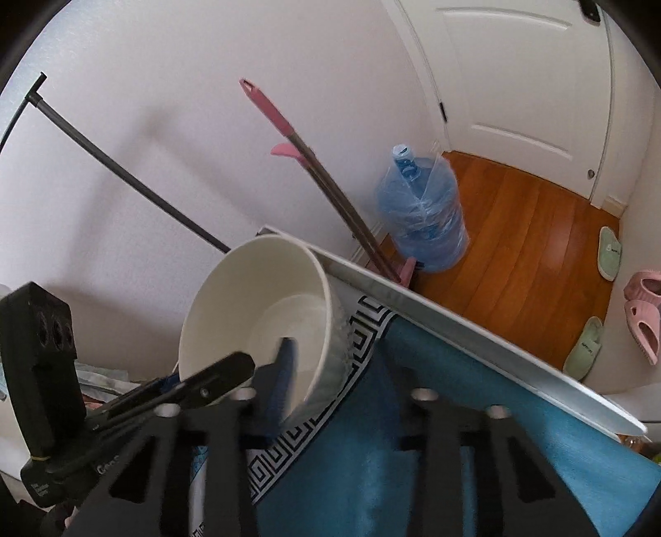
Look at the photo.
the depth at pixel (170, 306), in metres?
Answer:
0.630 metres
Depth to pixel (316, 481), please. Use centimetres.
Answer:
12.9 centimetres
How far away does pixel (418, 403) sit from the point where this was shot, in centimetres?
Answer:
7.4 centimetres
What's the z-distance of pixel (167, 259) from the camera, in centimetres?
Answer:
57.3 centimetres
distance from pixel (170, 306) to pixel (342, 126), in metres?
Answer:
0.797 metres
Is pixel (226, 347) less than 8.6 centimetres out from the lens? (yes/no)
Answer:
no
